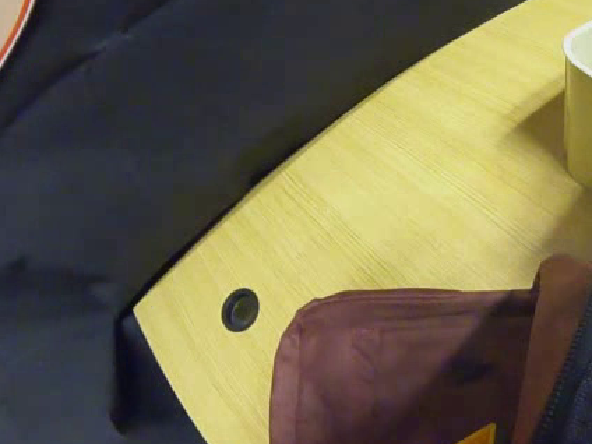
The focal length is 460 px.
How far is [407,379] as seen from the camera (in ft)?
1.017

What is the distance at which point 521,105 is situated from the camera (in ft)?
1.580

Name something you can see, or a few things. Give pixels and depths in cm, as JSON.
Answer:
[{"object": "wooden table", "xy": [426, 180], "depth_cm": 47.7}, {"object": "maroon schoolbag", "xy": [376, 383], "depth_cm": 31.7}]

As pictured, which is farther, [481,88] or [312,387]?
[481,88]

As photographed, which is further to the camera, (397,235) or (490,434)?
(397,235)

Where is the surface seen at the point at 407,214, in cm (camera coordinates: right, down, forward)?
(11.8, -0.9, 46.6)

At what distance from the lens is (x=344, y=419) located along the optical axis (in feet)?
1.024

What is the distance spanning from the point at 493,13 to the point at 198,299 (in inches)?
24.07

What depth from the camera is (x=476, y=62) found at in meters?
0.553

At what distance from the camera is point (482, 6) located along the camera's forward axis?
541 millimetres

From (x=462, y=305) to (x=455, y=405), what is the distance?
8.8 centimetres

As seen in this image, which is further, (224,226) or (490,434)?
(224,226)

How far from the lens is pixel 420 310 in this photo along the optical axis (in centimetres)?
31.9

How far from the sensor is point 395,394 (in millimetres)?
308

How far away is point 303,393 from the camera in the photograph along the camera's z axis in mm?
324

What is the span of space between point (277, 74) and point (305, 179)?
15.7 centimetres

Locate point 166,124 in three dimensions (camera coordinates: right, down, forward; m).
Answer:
(-0.132, -0.102, 0.414)

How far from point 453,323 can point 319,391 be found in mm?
121
